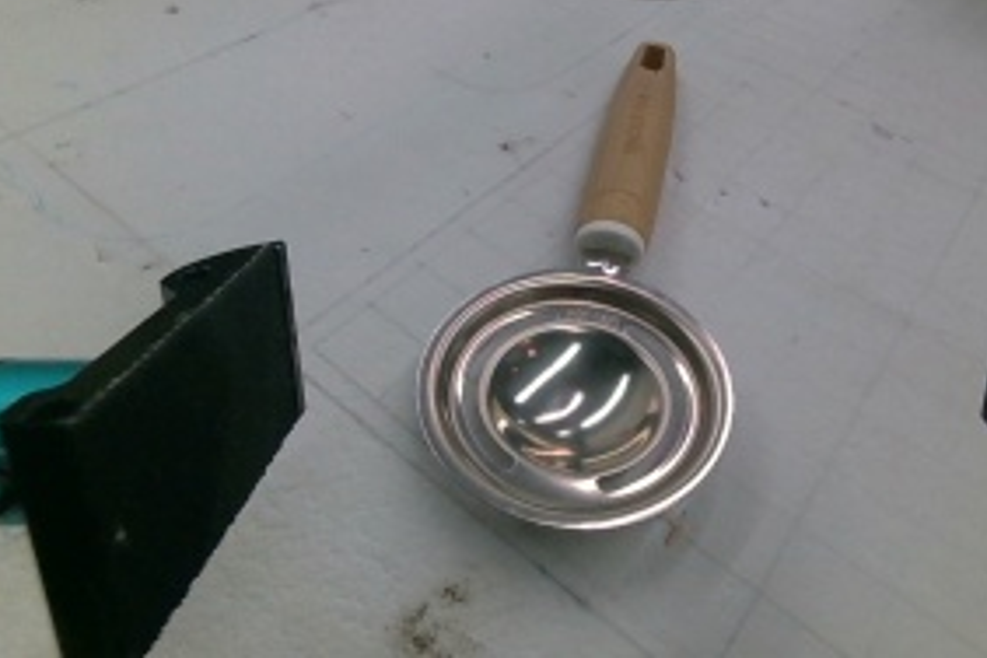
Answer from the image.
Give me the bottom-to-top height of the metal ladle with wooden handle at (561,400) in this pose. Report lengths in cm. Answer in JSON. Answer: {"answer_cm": 2.0}
